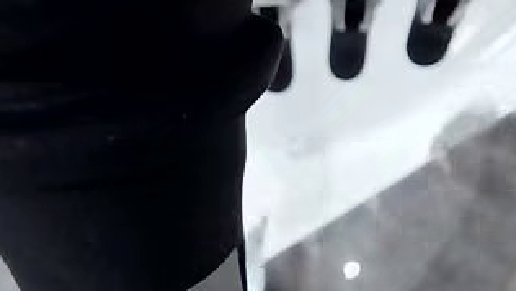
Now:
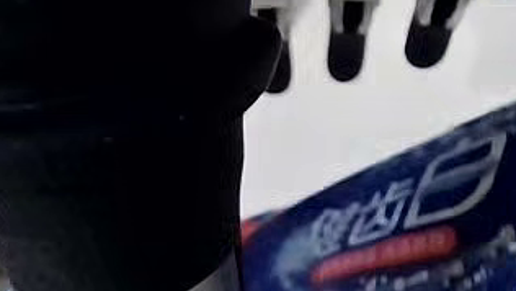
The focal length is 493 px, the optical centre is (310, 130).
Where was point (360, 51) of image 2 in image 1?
on the gripper
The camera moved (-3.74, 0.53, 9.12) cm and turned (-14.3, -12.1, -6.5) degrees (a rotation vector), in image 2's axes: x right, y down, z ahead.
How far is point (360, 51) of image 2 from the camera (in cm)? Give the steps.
Same point in image 1: it moves with the camera, so can't triangulate
Depth: about 16.0 cm
